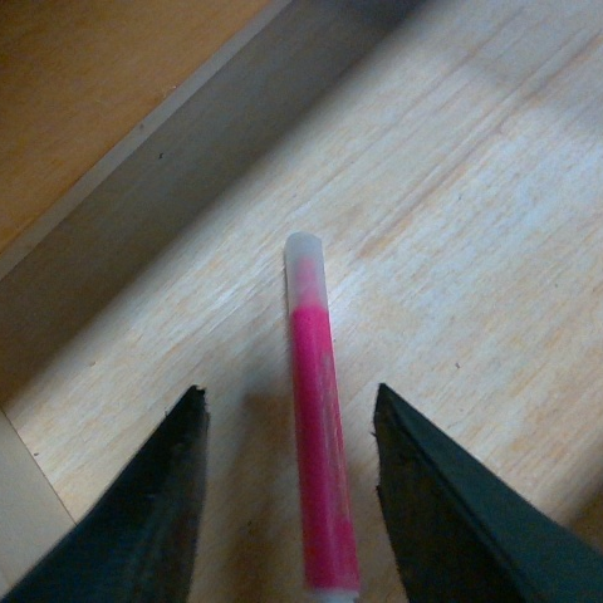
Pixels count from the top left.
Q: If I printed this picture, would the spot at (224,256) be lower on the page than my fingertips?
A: No.
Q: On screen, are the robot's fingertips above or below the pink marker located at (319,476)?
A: Above.
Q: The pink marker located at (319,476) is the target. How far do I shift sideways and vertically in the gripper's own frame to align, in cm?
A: Right 2 centimetres and down 6 centimetres.
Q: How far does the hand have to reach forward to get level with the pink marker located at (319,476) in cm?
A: 3 centimetres.
